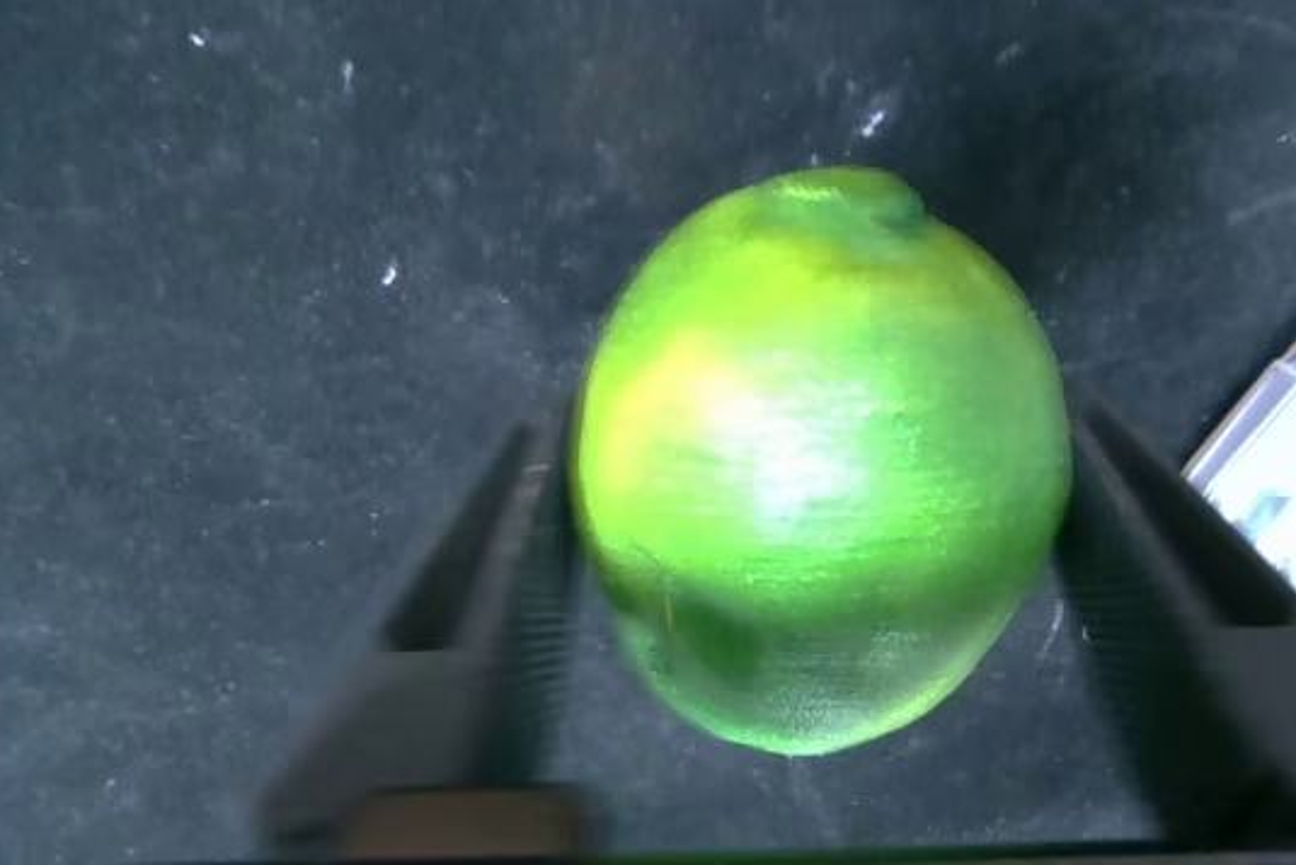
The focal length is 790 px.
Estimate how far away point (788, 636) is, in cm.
8.4
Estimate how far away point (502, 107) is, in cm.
11.3
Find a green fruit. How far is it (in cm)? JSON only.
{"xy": [819, 478], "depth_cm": 7.7}
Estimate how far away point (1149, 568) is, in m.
0.083
